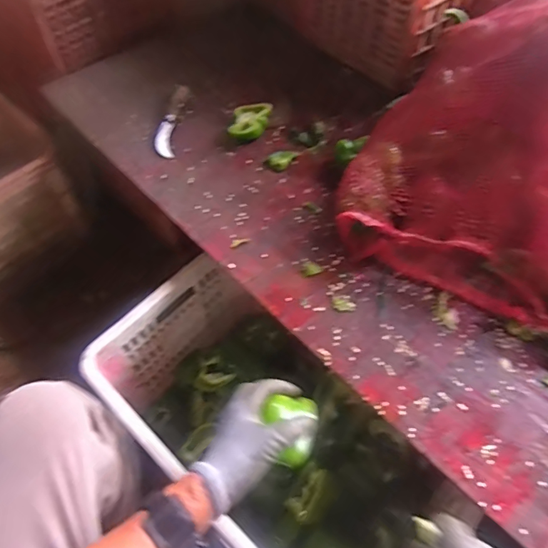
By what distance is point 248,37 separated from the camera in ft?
3.646

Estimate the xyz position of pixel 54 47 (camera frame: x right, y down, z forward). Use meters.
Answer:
(-0.578, -0.596, 1.120)

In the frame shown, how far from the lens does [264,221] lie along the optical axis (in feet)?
2.278

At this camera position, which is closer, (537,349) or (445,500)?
(537,349)

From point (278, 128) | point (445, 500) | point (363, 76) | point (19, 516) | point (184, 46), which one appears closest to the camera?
point (19, 516)

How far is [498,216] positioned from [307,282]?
27.6cm

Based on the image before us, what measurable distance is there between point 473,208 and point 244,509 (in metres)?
0.563

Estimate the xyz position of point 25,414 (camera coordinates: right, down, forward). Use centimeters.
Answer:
(-23.0, 13.0, 40.7)

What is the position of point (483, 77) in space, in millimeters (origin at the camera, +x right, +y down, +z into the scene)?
(285, -268, 616)

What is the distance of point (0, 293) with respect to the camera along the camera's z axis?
1.035 metres

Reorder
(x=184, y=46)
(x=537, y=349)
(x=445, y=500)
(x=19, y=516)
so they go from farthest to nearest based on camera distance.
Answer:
(x=184, y=46), (x=445, y=500), (x=537, y=349), (x=19, y=516)

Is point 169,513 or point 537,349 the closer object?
point 169,513

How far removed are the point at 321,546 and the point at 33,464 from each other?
1.353 feet

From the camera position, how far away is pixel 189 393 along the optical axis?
0.814 metres

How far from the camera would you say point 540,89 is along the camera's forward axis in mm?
561

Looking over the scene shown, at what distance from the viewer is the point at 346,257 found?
652 mm

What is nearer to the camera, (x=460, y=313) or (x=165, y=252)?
(x=460, y=313)

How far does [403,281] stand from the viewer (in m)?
0.635

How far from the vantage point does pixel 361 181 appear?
63.0 centimetres

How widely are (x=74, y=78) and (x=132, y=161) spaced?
37.8 centimetres

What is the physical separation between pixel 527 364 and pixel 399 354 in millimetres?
154

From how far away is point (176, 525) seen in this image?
0.380 meters

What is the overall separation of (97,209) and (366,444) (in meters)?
0.815
